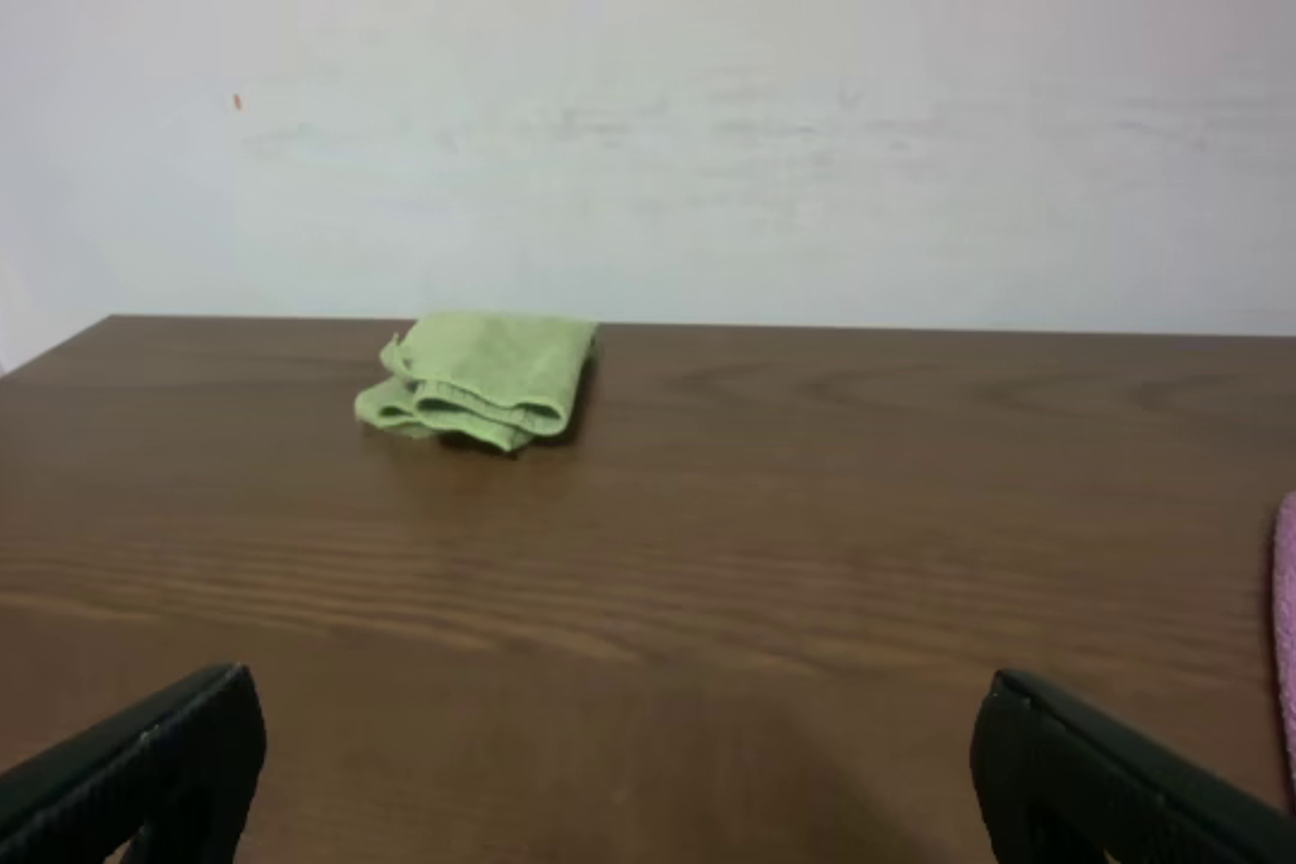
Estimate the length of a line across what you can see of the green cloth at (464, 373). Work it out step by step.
Physical size: about 12.6 cm
Endpoints: (381, 361), (574, 390)
Size in pixels = sqrt((574 - 381)^2 + (390 - 361)^2) = 195 px
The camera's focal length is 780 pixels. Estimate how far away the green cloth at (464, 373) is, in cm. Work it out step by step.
Distance = focal length * physical size / size in pixels = 780 * 12.6 / 195 = 50.4 cm
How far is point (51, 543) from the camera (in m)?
0.414
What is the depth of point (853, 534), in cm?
39.1
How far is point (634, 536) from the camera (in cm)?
39.7
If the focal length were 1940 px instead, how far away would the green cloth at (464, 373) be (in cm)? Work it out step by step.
Distance = focal length * physical size / size in pixels = 1940 * 12.6 / 195 = 125.4 cm
